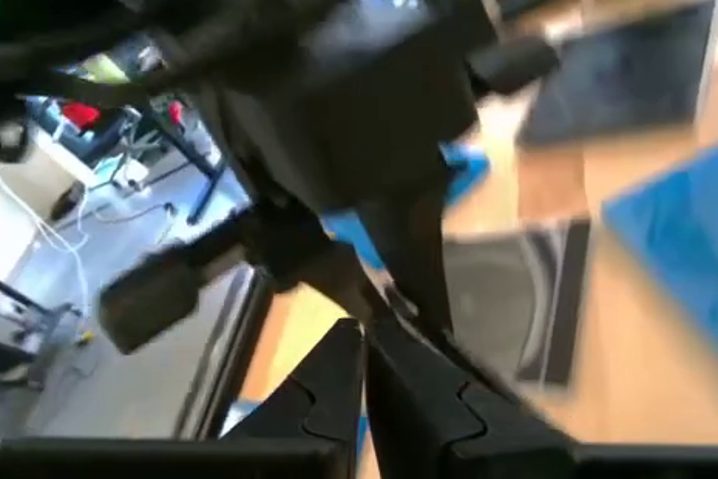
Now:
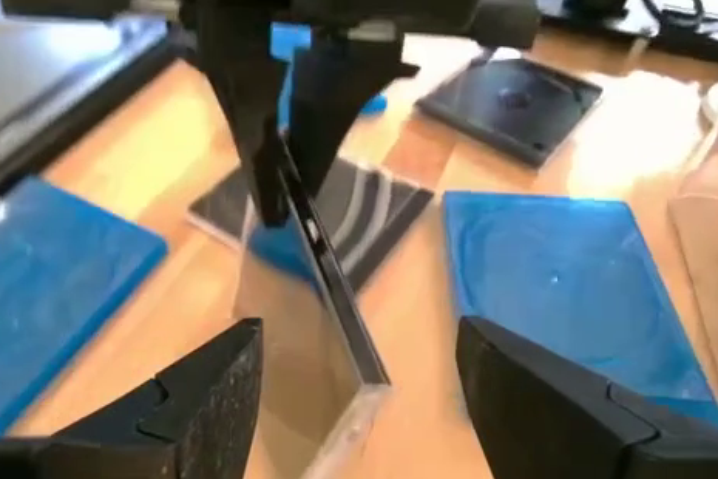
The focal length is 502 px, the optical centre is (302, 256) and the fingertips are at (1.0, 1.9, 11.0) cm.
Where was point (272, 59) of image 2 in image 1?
[336, 239]
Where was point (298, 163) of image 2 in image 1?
[412, 298]
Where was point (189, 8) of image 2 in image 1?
[249, 247]
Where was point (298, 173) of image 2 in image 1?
[416, 307]
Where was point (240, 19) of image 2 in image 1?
[291, 229]
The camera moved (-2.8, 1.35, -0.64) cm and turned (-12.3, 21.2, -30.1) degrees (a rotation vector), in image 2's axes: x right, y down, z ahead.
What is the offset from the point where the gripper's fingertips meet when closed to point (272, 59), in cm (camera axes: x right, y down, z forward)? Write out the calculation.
In image 1: (336, 239)
Lens distortion: small
Corrected for the turn = (336, 239) rotated by (12.3, -21.2, 30.1) degrees = (186, 100)
Parallax in x = 186 - 272 = -86 px
Pixels from centre = 186 - 302 = -116 px
Depth = (focal length · move right - pixels from centre · move ahead) / parallax = (502 · (-2.8) - (-116) · (-0.64)) / (-86) = (-1405.6 - 74.24) / (-86) = -1479.84 / (-86) = 17.2 cm
Right of the camera = (x - centre x) · depth / focal length = (272 - 302) · 17.2 / 502 = -1.0 cm
Down from the camera = (y - centre y) · depth / focal length = (59 - 256) · 17.2 / 502 = -6.7 cm
From the fingertips = (right, down, depth) - fingertips = (-1.0, -6.7, 17.2) - (1.0, 1.9, 11.0) = (-2.0, -8.6, 6.2) cm
Between the fingers? no
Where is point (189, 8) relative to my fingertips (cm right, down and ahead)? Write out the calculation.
In image 1: (249, 247)
Lens distortion: small
Corrected for the turn = (249, 247) rotated by (12.3, -21.2, 30.1) degrees = (92, 51)
Parallax in x = 92 - 189 = -97 px
Pixels from centre = 92 - 302 = -210 px
Depth = (focal length · move right - pixels from centre · move ahead) / parallax = (502 · (-2.8) - (-210) · (-0.64)) / (-97) = (-1405.6 - 134.4) / (-97) = -1540 / (-97) = 15.9 cm
Right of the camera = (x - centre x) · depth / focal length = (189 - 302) · 15.9 / 502 = -3.6 cm
Down from the camera = (y - centre y) · depth / focal length = (8 - 256) · 15.9 / 502 = -7.9 cm
From the fingertips = (right, down, depth) - fingertips = (-3.6, -7.9, 15.9) - (1.0, 1.9, 11.0) = (-4.6, -9.8, 4.9) cm
Between the fingers? no
